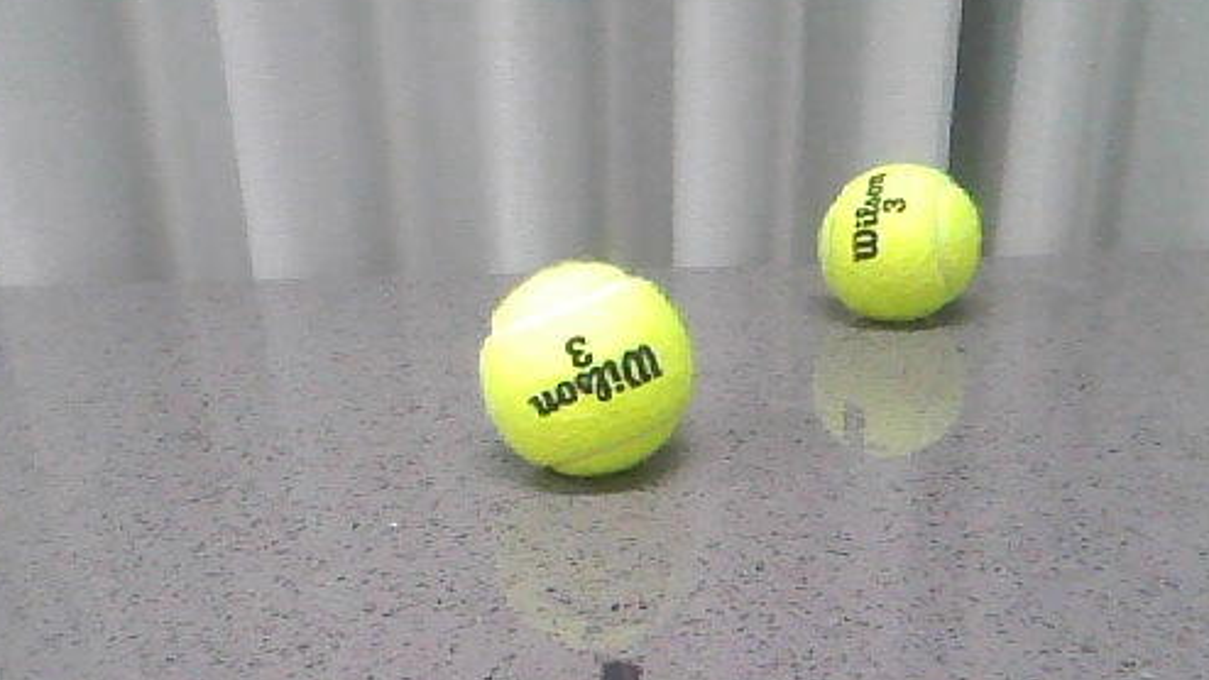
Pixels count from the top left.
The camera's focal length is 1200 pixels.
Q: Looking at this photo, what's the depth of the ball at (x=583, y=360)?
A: Roughly 35.9 cm.
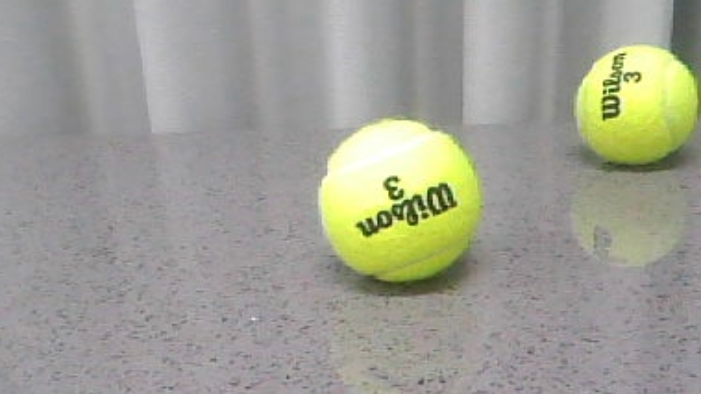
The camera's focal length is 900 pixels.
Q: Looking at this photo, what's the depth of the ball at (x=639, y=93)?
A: Roughly 50.0 cm.
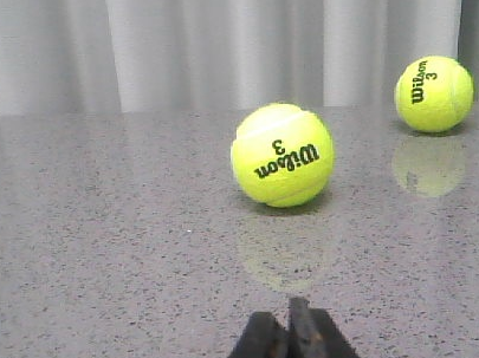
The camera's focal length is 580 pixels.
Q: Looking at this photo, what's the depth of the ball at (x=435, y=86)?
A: Roughly 50.0 cm.
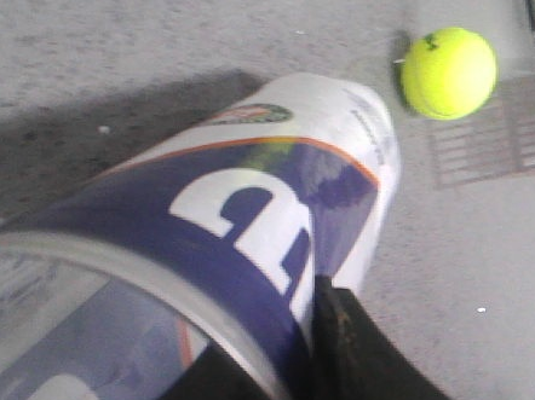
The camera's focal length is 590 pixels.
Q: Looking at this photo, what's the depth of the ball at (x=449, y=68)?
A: Roughly 40.8 cm.
